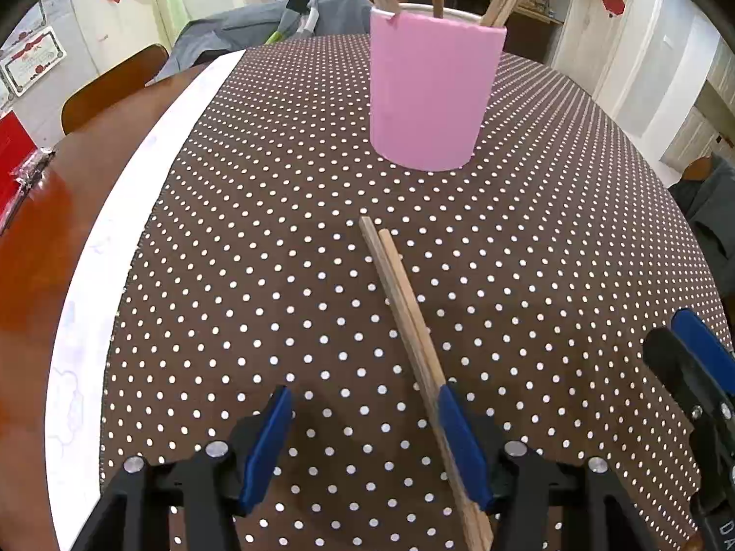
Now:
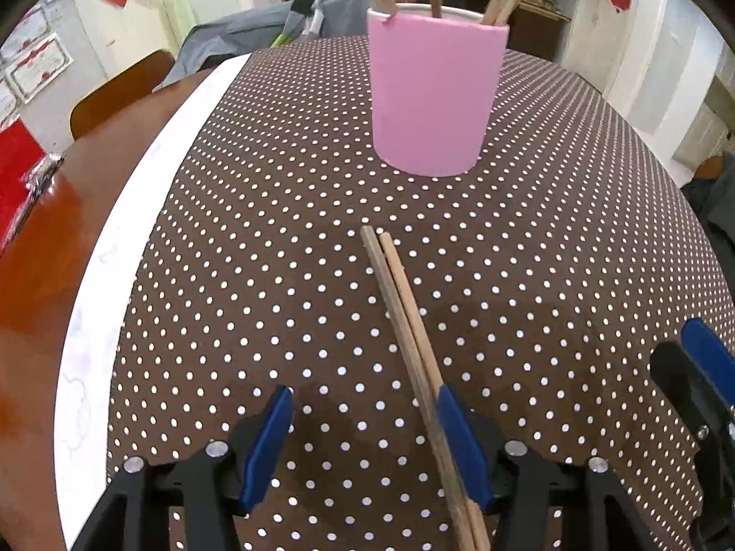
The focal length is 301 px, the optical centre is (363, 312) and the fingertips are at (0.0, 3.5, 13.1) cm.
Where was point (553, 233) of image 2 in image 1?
[545, 227]
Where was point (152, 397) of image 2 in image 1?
[148, 386]
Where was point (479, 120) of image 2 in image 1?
[474, 117]
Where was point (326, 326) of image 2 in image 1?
[326, 312]
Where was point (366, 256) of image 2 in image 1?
[365, 245]
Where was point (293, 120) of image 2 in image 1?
[290, 114]
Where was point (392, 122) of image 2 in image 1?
[393, 119]
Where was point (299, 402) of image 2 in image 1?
[300, 389]
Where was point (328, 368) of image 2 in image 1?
[329, 353]
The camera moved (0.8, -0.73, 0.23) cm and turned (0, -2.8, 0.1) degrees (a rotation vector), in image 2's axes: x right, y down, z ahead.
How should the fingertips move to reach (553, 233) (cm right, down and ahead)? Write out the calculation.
Same point in image 1: (545, 227)
Lens distortion: too large to triangulate
Depth ≈ 17.4 cm
Right of the camera ≈ 13.2 cm
Down from the camera ≈ -5.5 cm
From the fingertips = (right, down, depth) - fingertips = (13.2, -5.5, 17.4) - (0.0, 3.5, 13.1) = (13.2, -9.0, 4.3) cm
Between the fingers? no
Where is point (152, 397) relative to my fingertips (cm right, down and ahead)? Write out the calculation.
Same point in image 1: (148, 386)
Lens distortion: too large to triangulate
Depth ≈ 14.6 cm
Right of the camera ≈ -13.0 cm
Down from the camera ≈ 5.2 cm
From the fingertips = (right, down, depth) - fingertips = (-13.0, 5.2, 14.6) - (0.0, 3.5, 13.1) = (-13.0, 1.7, 1.5) cm
Between the fingers? no
